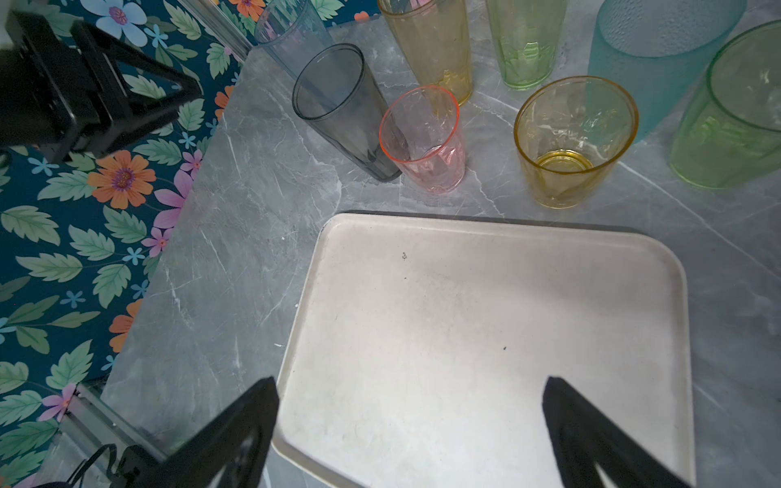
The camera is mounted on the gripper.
nearer jaws the tall pale blue translucent tumbler at x=291, y=34 vs the tray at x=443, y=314 - The tray
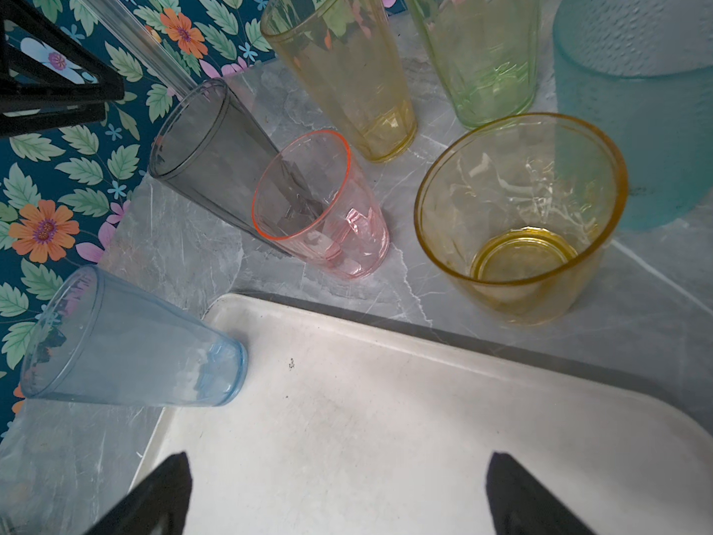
nearer jaws the tall pale blue translucent tumbler at x=116, y=346 vs the tray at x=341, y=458 - The tray
